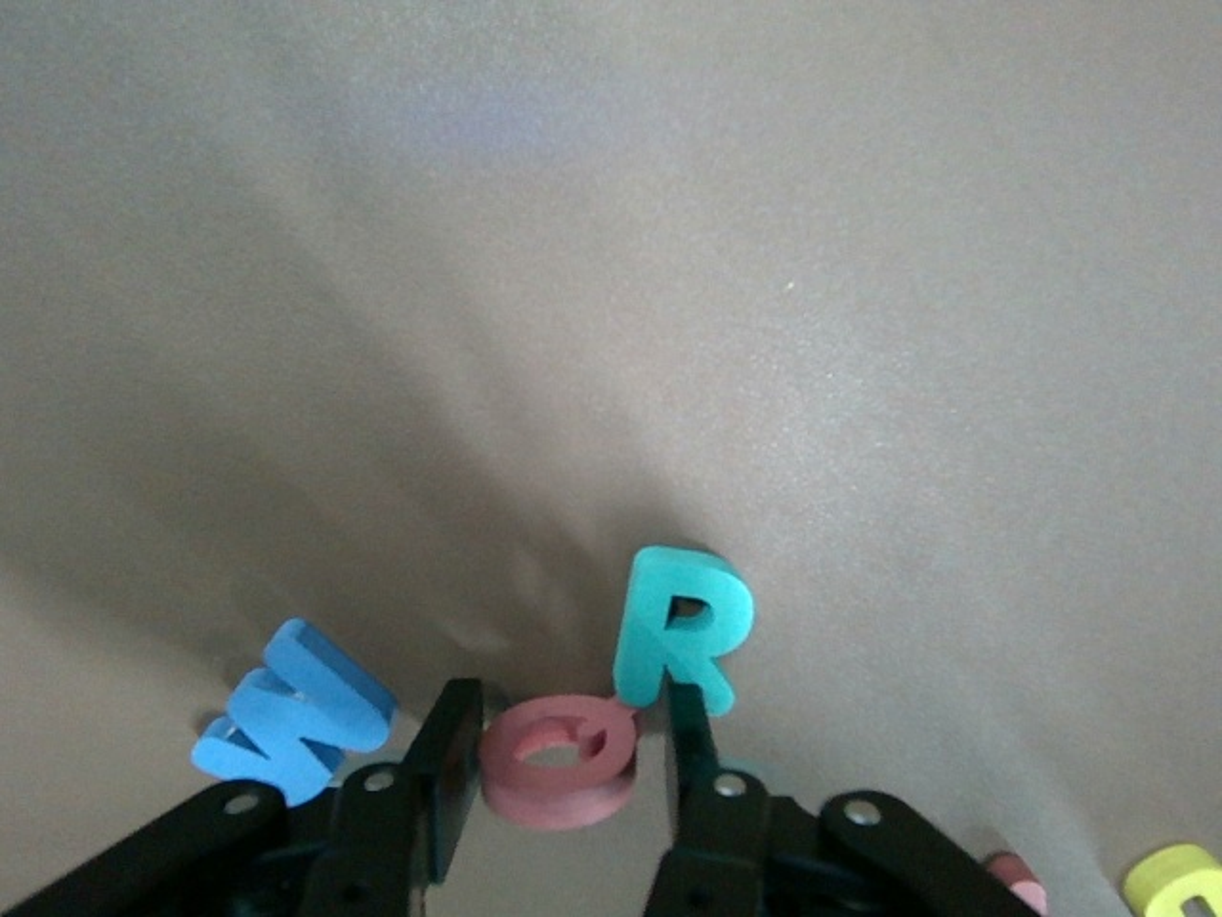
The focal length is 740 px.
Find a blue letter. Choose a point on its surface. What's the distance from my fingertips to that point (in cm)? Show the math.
Where the fingertips would meet: at (570, 746), depth ≈ 16.4 cm
Blue letter: at (659, 640), depth ≈ 15.0 cm
Ahead = object depth − fingertip depth = 15.0 − 16.4 = -1.4 cm
Right of the fingertips ≈ 1.9 cm
Down from the fingertips ≈ -2.7 cm
Total distance = √(ahead² + right² + down²) = √((-1.4)² + 1.9² + (-2.7)²) = 3.6 cm
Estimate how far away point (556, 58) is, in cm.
12.7
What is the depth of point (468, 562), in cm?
15.2
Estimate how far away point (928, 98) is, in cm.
13.2
